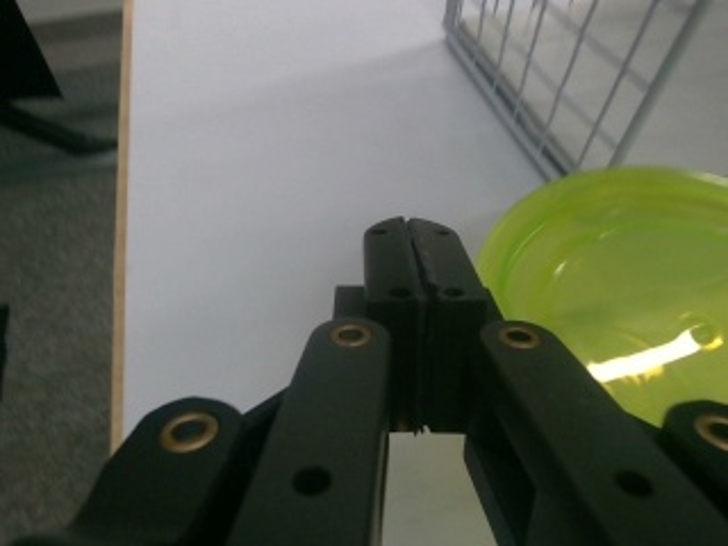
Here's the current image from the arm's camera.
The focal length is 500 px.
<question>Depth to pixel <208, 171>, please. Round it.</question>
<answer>The camera is 23 centimeters from pixel <208, 171>.</answer>
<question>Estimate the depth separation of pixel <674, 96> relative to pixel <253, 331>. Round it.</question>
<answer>Pixel <674, 96> is 6 centimeters farther back.</answer>
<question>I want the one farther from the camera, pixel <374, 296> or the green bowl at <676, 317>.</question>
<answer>The green bowl at <676, 317> is more distant.</answer>
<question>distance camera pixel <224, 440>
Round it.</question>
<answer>6 centimeters from the camera.</answer>
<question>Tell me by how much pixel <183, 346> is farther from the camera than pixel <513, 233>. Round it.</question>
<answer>About 3 centimeters further away.</answer>
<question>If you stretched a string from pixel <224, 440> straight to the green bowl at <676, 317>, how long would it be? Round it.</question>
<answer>Straight line: 15 centimeters.</answer>
